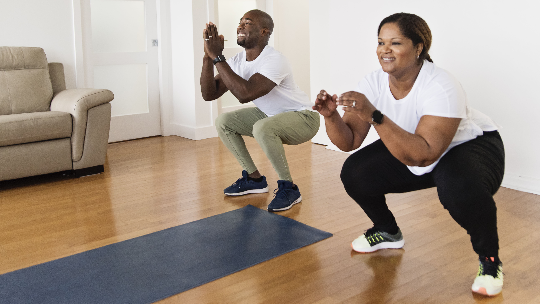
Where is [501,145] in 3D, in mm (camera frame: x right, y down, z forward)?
(847, -25, 1693)

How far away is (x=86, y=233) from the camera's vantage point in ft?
7.38

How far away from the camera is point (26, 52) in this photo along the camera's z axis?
3.57 metres

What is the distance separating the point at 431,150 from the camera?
1.50 metres

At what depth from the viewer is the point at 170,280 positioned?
175 cm

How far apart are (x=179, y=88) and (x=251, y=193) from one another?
2264mm

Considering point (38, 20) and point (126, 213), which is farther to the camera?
point (38, 20)

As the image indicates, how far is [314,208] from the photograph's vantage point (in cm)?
254

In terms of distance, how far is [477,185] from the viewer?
154 centimetres

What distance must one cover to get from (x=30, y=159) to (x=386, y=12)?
2.68 metres

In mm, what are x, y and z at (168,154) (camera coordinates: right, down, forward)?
(-878, 24, 3988)

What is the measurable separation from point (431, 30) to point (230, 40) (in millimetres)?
2419

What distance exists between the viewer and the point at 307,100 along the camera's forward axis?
2.74m

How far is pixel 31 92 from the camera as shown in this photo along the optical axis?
11.5 ft

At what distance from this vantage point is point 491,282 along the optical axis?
1.58 meters

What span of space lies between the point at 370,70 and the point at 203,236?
2.06 m

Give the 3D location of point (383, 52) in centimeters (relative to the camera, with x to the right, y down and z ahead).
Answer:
(40, -35, 161)

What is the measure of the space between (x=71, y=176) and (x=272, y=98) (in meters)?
1.68

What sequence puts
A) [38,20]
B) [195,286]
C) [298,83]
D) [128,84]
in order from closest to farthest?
[195,286]
[38,20]
[128,84]
[298,83]

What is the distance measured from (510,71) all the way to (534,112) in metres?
0.27

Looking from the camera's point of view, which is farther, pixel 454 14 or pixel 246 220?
pixel 454 14

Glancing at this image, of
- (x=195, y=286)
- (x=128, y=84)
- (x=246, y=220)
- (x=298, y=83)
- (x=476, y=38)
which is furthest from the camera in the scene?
(x=298, y=83)

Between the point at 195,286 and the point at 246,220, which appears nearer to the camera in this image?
the point at 195,286
